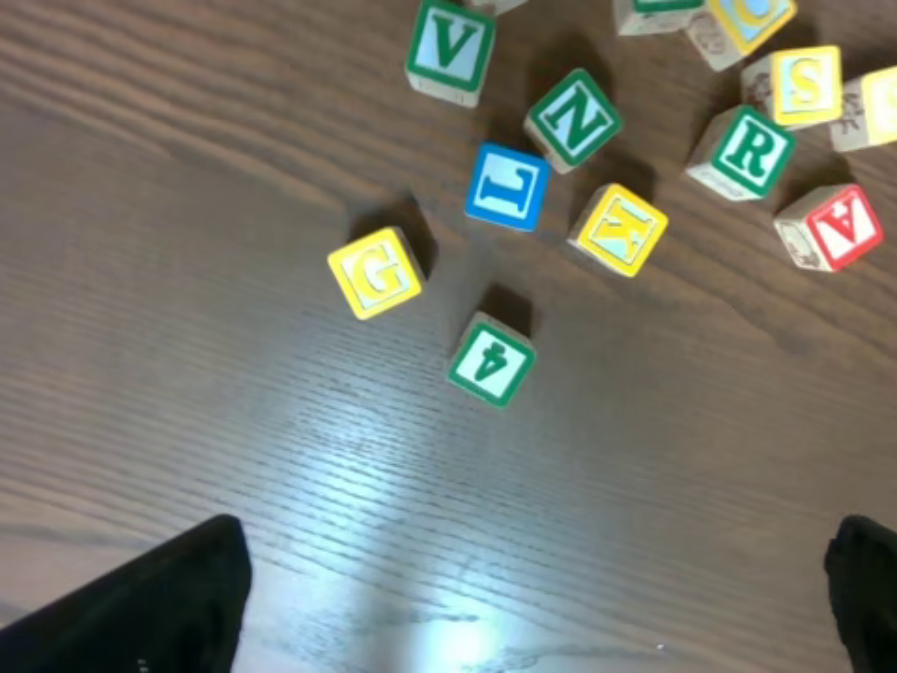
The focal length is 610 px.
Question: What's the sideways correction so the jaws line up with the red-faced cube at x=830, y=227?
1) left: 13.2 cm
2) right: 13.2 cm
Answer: 2

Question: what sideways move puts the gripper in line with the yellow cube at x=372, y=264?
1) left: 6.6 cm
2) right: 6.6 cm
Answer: 1

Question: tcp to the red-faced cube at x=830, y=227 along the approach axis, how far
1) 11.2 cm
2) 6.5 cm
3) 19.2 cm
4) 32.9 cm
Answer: 3

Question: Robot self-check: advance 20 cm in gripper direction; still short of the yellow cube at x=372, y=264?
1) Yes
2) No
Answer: 2

